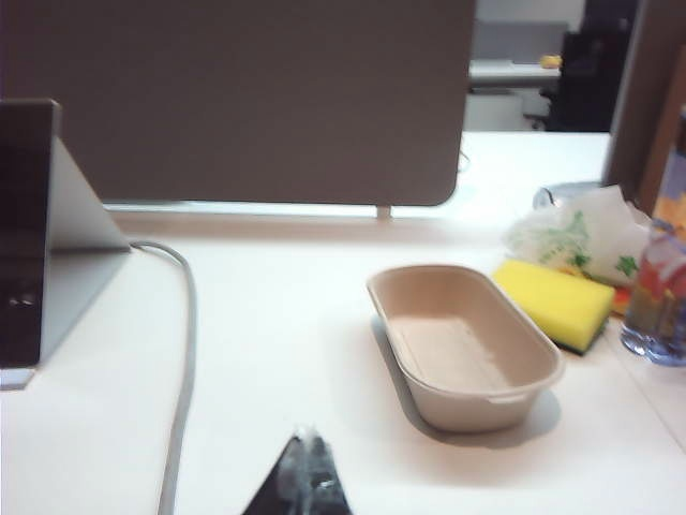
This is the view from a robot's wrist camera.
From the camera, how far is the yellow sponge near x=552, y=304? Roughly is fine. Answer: I'd estimate 42 cm.
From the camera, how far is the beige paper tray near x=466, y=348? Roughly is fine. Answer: I'd estimate 41 cm.
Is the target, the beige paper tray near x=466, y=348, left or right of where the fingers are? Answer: For the beige paper tray near x=466, y=348, it's right.
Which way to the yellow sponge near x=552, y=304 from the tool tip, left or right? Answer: Easy: right.
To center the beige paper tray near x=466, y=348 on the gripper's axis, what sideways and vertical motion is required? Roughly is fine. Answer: It's 10 cm right and 20 cm down in the gripper's frame.
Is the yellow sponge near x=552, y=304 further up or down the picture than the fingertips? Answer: The yellow sponge near x=552, y=304 is further up in the picture.
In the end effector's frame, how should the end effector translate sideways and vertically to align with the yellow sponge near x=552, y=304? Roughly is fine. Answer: In the gripper's frame, pointing the fingers straight at the yellow sponge near x=552, y=304 calls for a shift of 18 cm right and 17 cm down.
